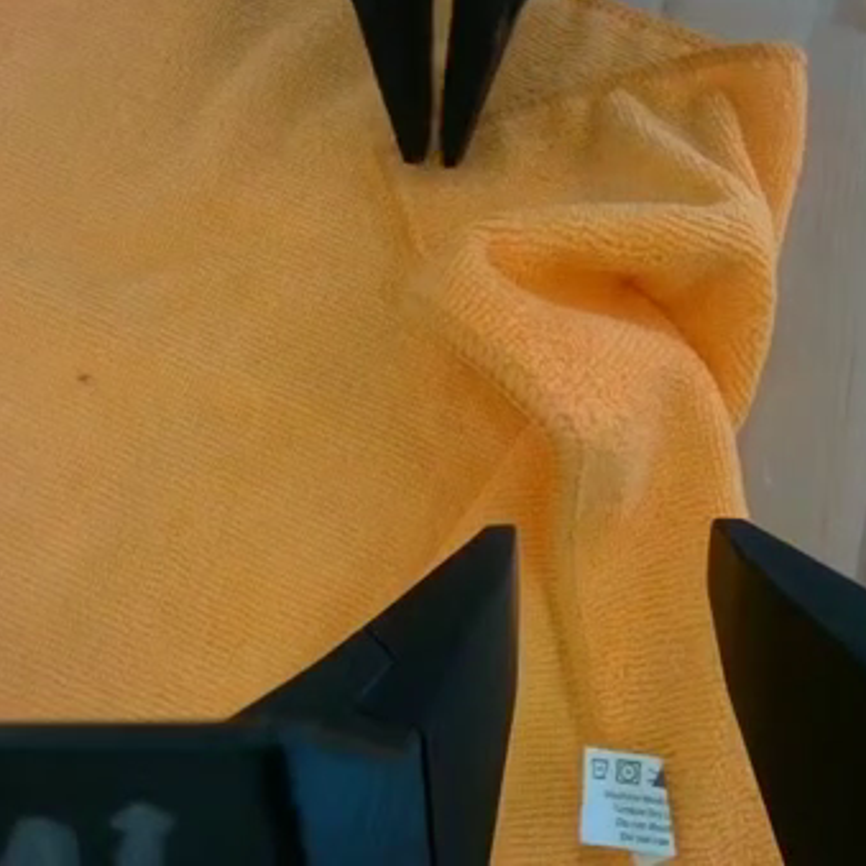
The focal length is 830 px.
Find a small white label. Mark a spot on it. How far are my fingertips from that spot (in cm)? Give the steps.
Where the fingertips would meet: pixel (610, 559), depth ~ 11.0 cm
Small white label: pixel (624, 803), depth ~ 19.4 cm
Forward = object depth - fingertip depth = 19.4 - 11.0 = 8.4 cm
Right of the fingertips ~ 1.1 cm
Down from the fingertips ~ 7.3 cm
Straight-line distance = sqrt(forward**2 + right**2 + down**2) = sqrt(8.4**2 + 1.1**2 + 7.3**2) = 11.2 cm
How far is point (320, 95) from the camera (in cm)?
24.8
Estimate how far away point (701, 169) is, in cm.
21.9
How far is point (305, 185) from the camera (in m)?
0.240
